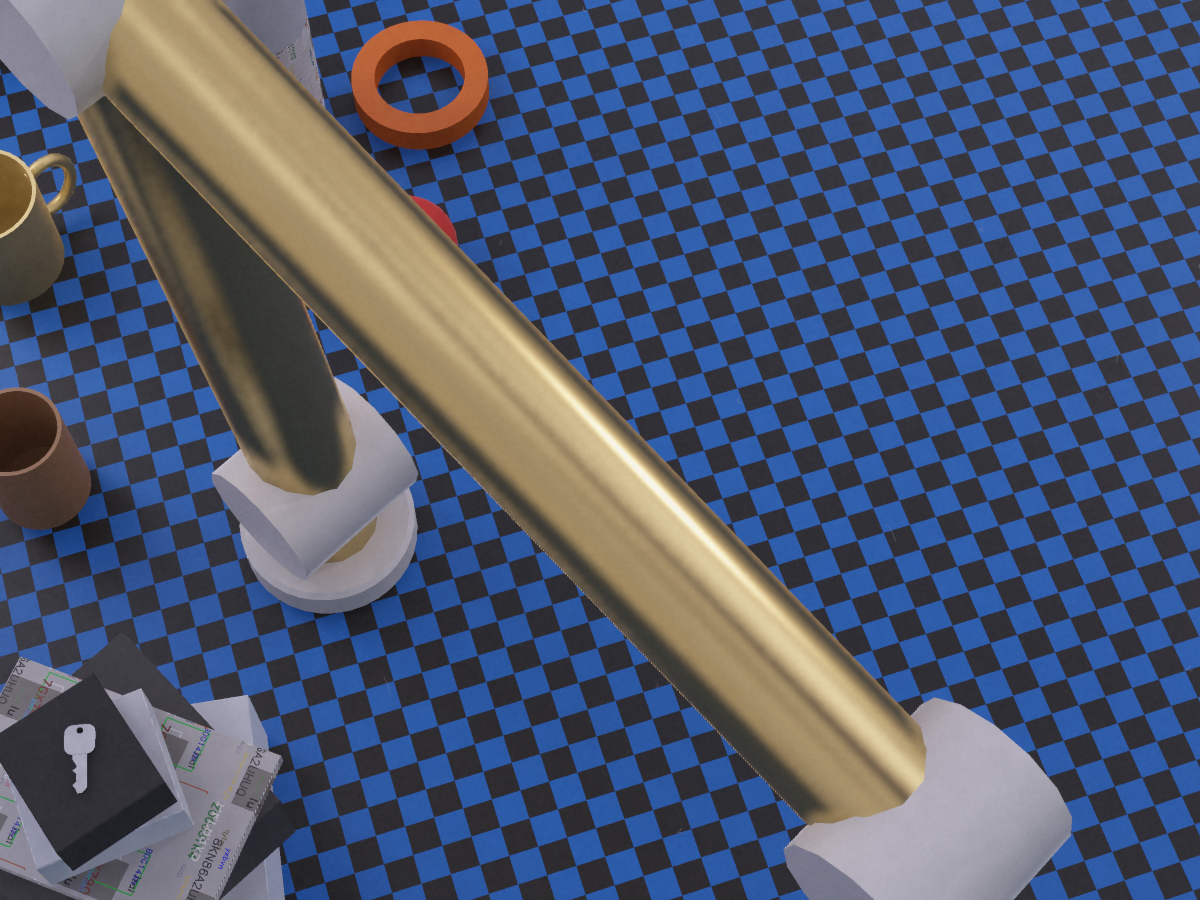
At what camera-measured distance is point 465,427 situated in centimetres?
100.1

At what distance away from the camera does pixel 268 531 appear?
1417mm

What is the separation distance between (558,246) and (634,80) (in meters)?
0.176

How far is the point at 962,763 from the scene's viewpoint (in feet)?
3.279

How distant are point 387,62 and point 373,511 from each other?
469 mm

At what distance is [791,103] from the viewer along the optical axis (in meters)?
1.718

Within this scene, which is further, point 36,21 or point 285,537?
point 285,537

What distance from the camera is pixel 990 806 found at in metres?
0.991

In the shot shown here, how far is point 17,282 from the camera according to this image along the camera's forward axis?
1.602 meters

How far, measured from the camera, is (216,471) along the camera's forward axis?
1.424 meters

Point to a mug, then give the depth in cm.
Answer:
(35, 233), 157.6 cm

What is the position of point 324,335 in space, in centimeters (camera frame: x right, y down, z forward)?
(-22.0, -9.1, 161.9)

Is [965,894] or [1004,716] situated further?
[1004,716]

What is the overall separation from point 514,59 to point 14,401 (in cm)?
52.4

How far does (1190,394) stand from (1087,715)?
0.286 meters

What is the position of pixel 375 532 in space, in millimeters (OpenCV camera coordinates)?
(-167, 61, 1508)

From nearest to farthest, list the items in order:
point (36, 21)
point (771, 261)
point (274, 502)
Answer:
point (36, 21)
point (274, 502)
point (771, 261)

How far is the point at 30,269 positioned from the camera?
5.245 feet
